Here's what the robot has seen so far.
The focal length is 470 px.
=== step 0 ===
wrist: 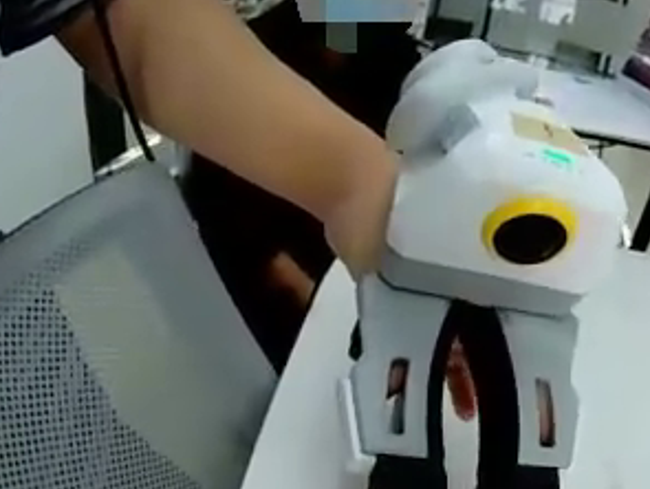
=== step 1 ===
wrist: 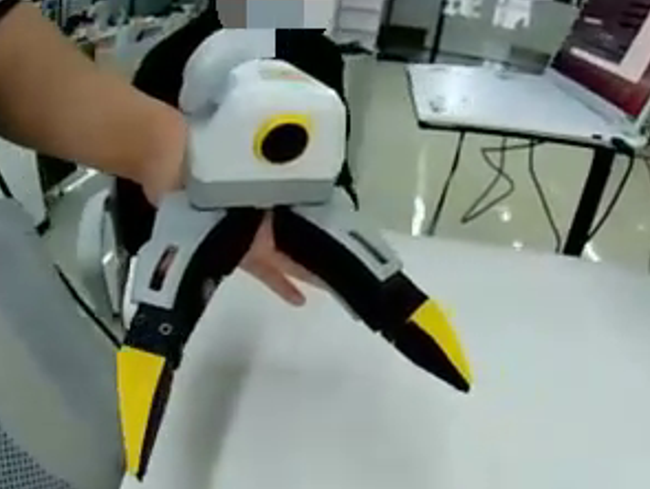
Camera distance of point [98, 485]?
244 millimeters
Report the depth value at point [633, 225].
2624 millimeters
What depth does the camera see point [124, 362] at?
175 millimeters
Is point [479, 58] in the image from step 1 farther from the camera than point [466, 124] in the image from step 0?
yes
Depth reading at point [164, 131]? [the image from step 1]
279 millimeters
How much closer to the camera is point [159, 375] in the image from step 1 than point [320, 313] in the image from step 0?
210 millimeters
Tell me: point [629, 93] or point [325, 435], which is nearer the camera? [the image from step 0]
point [325, 435]
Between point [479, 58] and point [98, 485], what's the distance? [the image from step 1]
5559 millimeters
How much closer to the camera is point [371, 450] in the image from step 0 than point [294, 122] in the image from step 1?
69 millimeters
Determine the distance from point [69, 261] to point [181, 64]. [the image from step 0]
111 millimeters
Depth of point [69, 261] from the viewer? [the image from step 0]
202 millimeters
